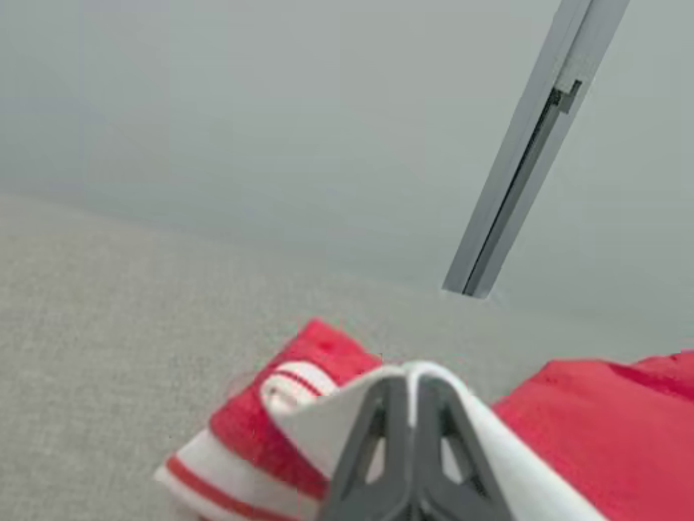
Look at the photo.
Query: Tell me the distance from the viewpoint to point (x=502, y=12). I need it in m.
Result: Approximately 0.645 metres
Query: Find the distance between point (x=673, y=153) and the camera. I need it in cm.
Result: Approximately 72.8 centimetres
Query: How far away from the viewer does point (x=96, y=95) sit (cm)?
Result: Approximately 64.3 centimetres
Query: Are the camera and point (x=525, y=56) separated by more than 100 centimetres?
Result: Nope
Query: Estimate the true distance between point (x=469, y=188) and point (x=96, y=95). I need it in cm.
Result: Approximately 37.4 centimetres
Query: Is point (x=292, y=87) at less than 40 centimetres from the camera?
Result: Nope
